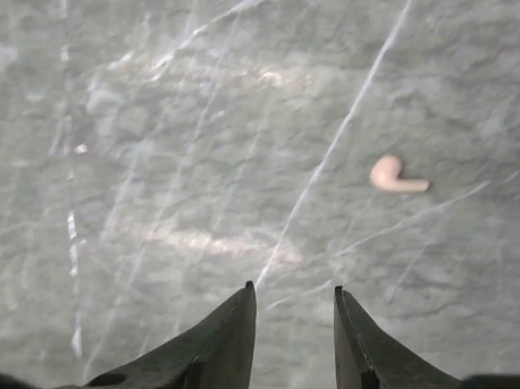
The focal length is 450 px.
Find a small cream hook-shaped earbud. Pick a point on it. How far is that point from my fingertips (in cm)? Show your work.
Where the fingertips would meet: at (292, 300), depth ≈ 14.9 cm
Small cream hook-shaped earbud: at (395, 176), depth ≈ 24.9 cm
Ahead = object depth - fingertip depth = 24.9 - 14.9 = 10.0 cm
Right of the fingertips ≈ 5.4 cm
Down from the fingertips ≈ -5.7 cm
Distance = sqrt(ahead^2 + right^2 + down^2) = sqrt(10.0^2 + 5.4^2 + (-5.7)^2) = 12.7 cm
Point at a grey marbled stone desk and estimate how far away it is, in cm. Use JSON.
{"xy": [107, 123], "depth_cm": 27.3}
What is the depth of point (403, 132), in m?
0.24
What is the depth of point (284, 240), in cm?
27.1
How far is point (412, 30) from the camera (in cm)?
22.9
